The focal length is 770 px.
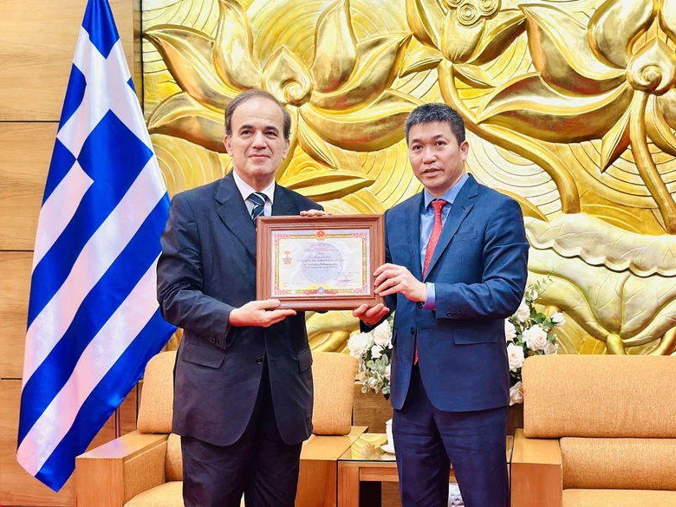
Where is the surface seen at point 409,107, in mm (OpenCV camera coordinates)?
(357, -731, 3841)

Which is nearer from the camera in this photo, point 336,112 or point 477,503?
point 477,503

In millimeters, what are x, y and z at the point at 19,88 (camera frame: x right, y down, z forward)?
(-1659, -858, 4015)

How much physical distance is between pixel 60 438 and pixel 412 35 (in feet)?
8.44

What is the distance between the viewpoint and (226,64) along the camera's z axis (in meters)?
4.02

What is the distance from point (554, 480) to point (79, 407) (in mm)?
2170

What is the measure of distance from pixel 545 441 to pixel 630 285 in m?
0.92

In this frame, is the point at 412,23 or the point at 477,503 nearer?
the point at 477,503

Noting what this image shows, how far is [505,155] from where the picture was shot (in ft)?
12.3

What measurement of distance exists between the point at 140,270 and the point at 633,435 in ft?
7.65

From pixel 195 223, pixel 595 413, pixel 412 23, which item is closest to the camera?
pixel 195 223

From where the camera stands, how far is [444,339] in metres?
2.29

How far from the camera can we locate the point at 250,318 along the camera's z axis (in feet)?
6.65

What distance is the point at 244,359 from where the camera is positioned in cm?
211

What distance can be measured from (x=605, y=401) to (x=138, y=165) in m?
2.40

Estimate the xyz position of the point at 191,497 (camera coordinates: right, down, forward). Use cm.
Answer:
(-40, 67, 213)

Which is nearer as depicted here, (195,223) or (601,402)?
(195,223)

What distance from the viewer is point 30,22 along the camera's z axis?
13.1 ft

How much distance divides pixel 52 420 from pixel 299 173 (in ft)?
5.55

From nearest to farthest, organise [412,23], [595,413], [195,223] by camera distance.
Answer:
[195,223] < [595,413] < [412,23]

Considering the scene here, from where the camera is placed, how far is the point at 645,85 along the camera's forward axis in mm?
3594

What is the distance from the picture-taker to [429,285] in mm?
2234

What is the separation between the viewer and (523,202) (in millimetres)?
3721
